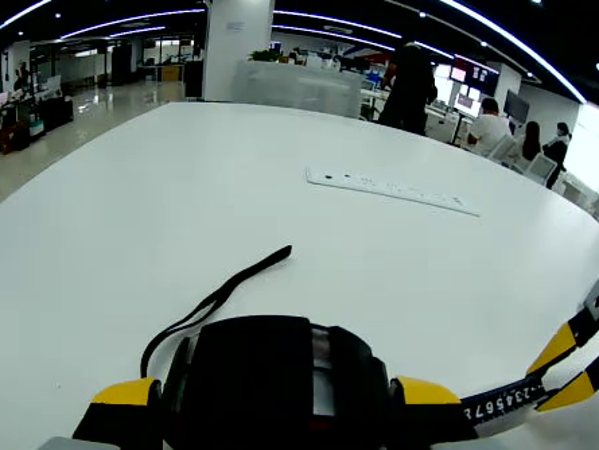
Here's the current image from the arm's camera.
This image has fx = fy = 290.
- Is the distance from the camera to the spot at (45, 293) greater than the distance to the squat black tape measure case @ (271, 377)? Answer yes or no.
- yes
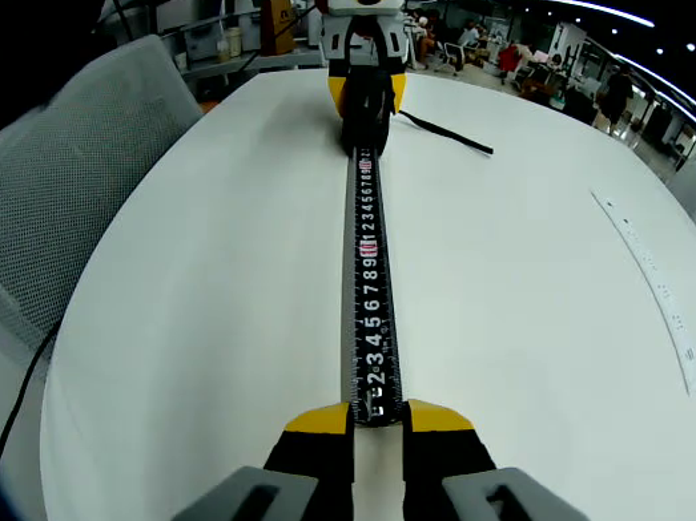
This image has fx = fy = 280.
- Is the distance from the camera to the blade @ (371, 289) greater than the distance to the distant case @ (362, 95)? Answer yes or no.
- no
